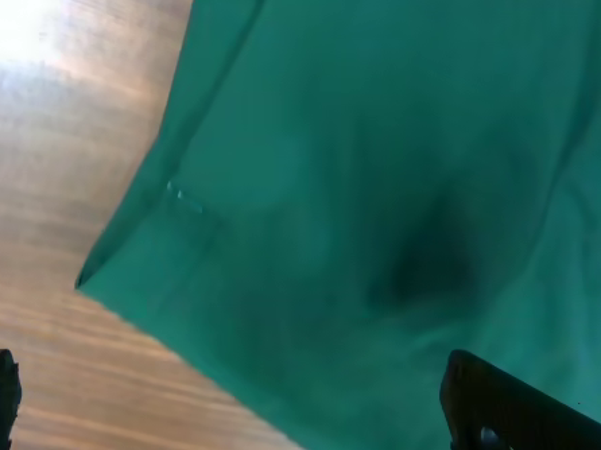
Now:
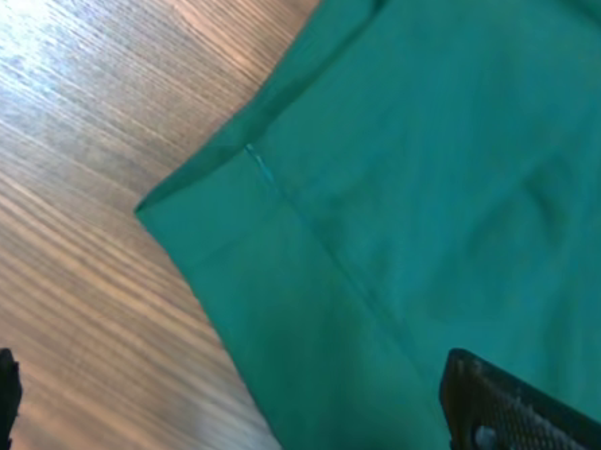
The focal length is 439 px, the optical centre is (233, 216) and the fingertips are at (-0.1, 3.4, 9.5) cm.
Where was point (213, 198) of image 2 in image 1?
[150, 244]
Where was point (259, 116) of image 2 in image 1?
[172, 147]
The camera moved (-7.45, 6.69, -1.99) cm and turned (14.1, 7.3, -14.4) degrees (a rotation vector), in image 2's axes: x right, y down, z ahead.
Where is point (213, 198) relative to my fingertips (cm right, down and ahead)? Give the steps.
In image 1: (150, 244)
Lens distortion: small
Without the rotation = (150, 244) rotated by (-14.1, -7.3, 14.4) degrees = (67, 327)
Parallax in x = 67 - 213 = -146 px
Pixels from centre = 67 - 233 = -166 px
Depth = (focal length * move right - pixels from centre * move ahead) / parallax = (439 * (-7.45) - (-166) * (-1.99)) / (-146) = (-3270.55 - 330.34) / (-146) = -3600.89 / (-146) = 24.7 cm
Right of the camera = (x - centre x) * depth / focal length = (213 - 233) * 24.7 / 439 = -1.1 cm
Down from the camera = (y - centre y) * depth / focal length = (198 - 216) * 24.7 / 439 = -1.0 cm
Offset = (right, down, depth) - fingertips = (-1.1, -1.0, 24.7) - (-0.1, 3.4, 9.5) = (-1.0, -4.4, 15.2) cm
Is that point where the fingertips would close? no
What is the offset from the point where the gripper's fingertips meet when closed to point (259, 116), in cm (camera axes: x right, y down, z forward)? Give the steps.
In image 1: (172, 147)
Lens distortion: small
Without the rotation = (172, 147) rotated by (-14.1, -7.3, 14.4) degrees = (121, 234)
Parallax in x = 121 - 259 = -138 px
Pixels from centre = 121 - 233 = -112 px
Depth = (focal length * move right - pixels from centre * move ahead) / parallax = (439 * (-7.45) - (-112) * (-1.99)) / (-138) = (-3270.55 - 222.88) / (-138) = -3493.43 / (-138) = 25.3 cm
Right of the camera = (x - centre x) * depth / focal length = (259 - 233) * 25.3 / 439 = 1.5 cm
Down from the camera = (y - centre y) * depth / focal length = (116 - 216) * 25.3 / 439 = -5.8 cm
Offset = (right, down, depth) - fingertips = (1.5, -5.8, 25.3) - (-0.1, 3.4, 9.5) = (1.6, -9.2, 15.8) cm
Is that point where the fingertips would close? no
